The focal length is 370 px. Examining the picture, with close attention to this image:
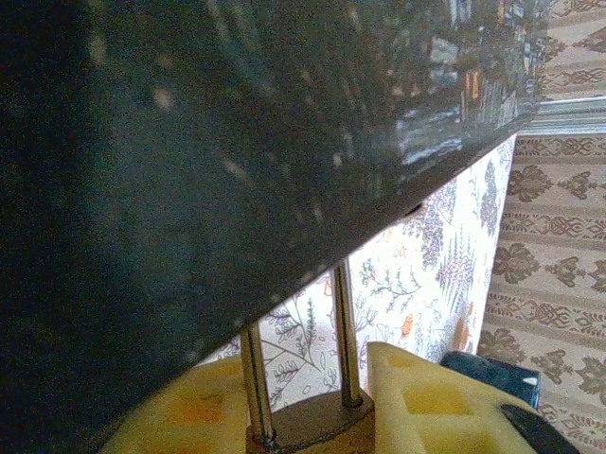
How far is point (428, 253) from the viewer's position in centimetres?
31.4

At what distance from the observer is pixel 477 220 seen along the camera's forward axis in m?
0.445

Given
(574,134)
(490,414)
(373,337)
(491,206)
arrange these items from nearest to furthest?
(490,414)
(373,337)
(491,206)
(574,134)

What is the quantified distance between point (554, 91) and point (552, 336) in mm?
384

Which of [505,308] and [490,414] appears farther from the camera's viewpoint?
[505,308]

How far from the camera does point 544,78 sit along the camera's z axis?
57.2cm

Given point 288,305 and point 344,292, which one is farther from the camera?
point 288,305

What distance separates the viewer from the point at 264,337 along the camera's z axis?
15.7cm

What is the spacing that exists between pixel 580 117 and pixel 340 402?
0.706 metres

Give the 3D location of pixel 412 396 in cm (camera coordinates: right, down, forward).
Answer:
(2.1, 3.3, 7.1)

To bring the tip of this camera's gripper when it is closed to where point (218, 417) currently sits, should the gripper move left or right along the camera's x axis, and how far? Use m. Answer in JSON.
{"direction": "left", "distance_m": 0.017}

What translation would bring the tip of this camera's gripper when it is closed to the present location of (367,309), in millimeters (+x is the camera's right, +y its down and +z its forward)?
(37, 18, 139)

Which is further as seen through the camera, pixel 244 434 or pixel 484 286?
pixel 484 286

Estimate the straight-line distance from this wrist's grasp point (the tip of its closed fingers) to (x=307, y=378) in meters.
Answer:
0.102

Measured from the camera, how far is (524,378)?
0.342 m

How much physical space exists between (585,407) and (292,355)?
0.529 metres

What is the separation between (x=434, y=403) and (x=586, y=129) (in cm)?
70.0

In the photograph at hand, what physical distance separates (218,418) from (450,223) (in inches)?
13.12

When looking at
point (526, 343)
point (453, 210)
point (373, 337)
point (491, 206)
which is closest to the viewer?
point (373, 337)

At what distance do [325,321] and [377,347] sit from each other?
109 mm

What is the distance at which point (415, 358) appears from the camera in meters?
0.080

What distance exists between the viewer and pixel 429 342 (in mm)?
344

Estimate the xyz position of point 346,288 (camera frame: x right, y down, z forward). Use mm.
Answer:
(8, 12, 72)

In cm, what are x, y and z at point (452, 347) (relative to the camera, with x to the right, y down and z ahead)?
(16.5, 13.6, 41.5)

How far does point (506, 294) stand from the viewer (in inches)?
23.11

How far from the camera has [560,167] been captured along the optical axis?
60.4 centimetres

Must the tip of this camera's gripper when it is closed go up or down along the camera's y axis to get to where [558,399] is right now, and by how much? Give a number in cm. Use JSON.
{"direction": "down", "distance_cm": 20.6}
